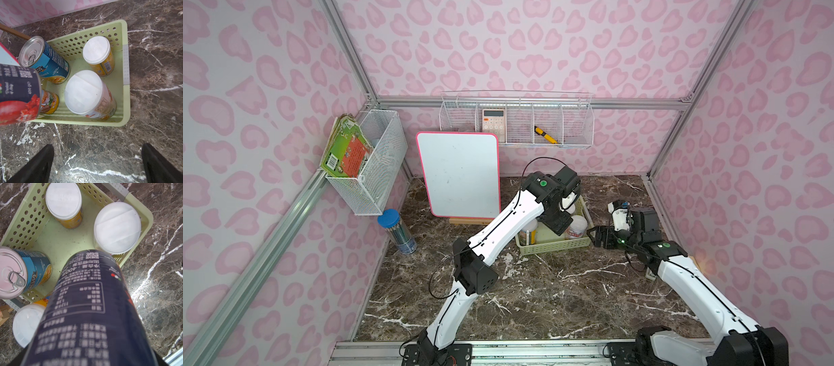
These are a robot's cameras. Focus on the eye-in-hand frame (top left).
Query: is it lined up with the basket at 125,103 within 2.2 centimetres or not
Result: no
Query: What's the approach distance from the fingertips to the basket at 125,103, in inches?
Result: The basket at 125,103: 3.2 inches.
